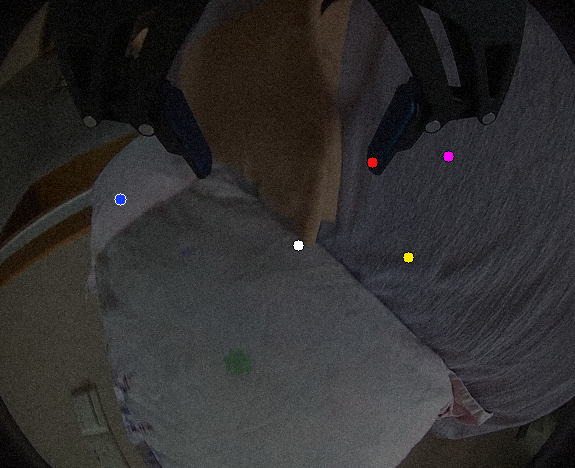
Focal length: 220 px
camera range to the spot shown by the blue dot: 0.39 meters
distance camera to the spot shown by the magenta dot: 0.10 meters
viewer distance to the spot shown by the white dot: 0.24 meters
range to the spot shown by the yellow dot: 0.15 meters
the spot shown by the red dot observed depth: 0.11 meters
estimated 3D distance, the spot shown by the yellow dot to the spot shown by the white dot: 0.12 meters
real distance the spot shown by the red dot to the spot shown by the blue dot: 0.51 meters
